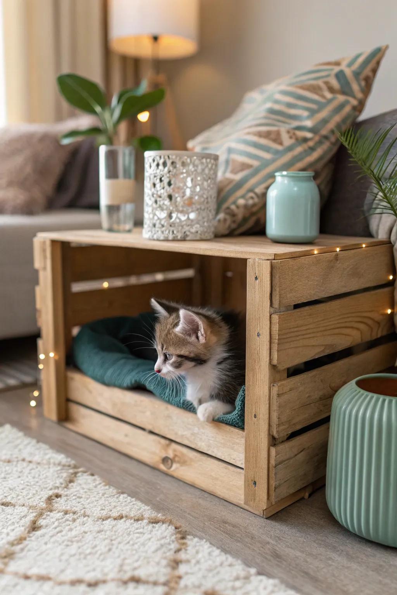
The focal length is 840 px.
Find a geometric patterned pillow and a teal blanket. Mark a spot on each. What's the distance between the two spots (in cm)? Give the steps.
Geometric patterned pillow: at (284, 135), depth ≈ 146.4 cm
Teal blanket: at (133, 361), depth ≈ 143.5 cm
Gap across the image ≈ 46.9 cm
Depth gap = 146.4 - 143.5 = 2.9 cm
Distance = √(gap across the image² + depth gap²) = √(46.9² + 2.9²) = 47.0 cm
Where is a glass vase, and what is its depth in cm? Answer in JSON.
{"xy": [117, 187], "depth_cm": 155.1}
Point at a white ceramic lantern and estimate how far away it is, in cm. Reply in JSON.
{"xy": [179, 195], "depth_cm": 136.5}
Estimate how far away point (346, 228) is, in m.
1.494
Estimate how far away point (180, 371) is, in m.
1.273
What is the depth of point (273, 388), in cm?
119.4
